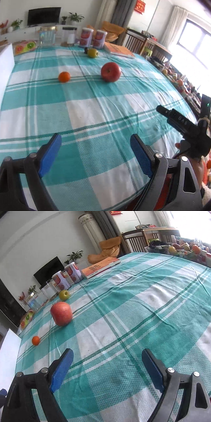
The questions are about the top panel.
Depth estimate for the white-lidded container at (69, 36), please. 41.6cm
How far is the fruit-print pack at (25, 46) from where the picture was taken? 30.3cm
Check the photo: how much farther is the green apple at (92, 53) than the point at (31, 106)? 21.9cm
The red apple at (110, 71) or the point at (92, 164), which one's closer? The point at (92, 164)
Which is at less depth: the point at (104, 100) or the orange book at (118, 49)? The point at (104, 100)
Which is farther out, the point at (99, 75) or the point at (27, 150)? The point at (99, 75)
